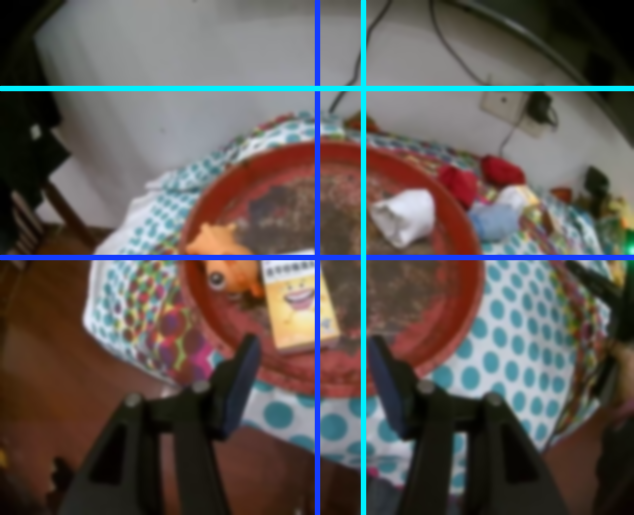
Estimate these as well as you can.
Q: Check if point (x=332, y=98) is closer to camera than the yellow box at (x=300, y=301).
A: No
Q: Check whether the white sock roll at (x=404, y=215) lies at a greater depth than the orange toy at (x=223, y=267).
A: Yes
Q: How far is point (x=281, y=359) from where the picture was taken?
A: Roughly 19.8 cm
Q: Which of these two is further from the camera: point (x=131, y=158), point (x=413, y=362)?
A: Point (x=131, y=158)
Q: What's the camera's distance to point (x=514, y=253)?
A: Roughly 26.4 cm
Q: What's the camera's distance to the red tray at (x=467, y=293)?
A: Roughly 20.9 cm
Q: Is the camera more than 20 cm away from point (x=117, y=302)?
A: Yes
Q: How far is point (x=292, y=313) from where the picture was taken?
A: Roughly 19.0 cm
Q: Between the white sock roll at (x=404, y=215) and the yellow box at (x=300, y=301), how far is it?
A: Roughly 13.4 cm
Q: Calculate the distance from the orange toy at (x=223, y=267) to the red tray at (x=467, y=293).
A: Roughly 23.0 cm
